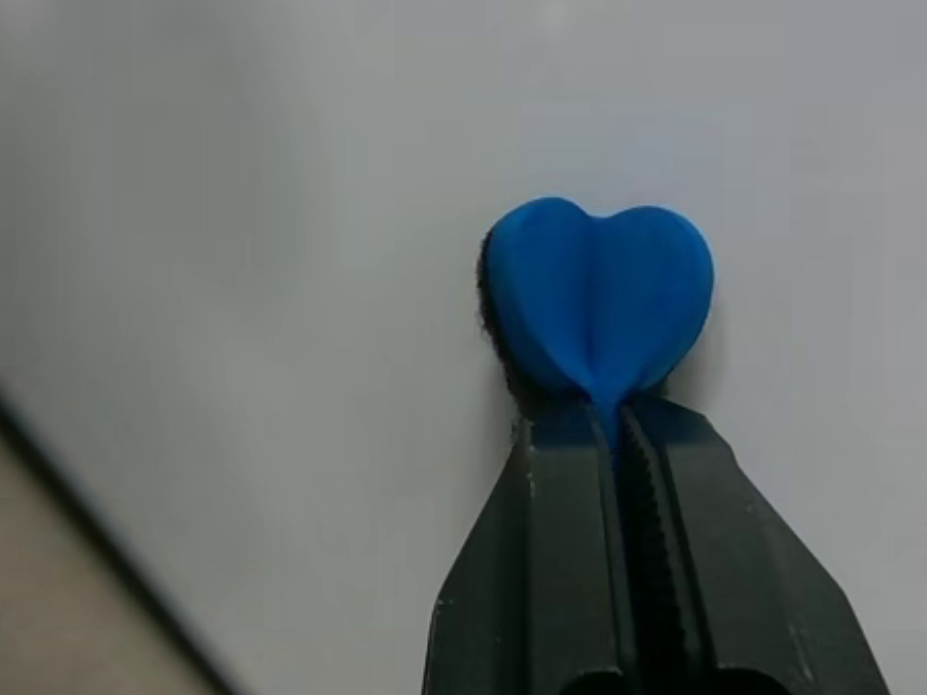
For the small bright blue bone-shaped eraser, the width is 2.8 cm.
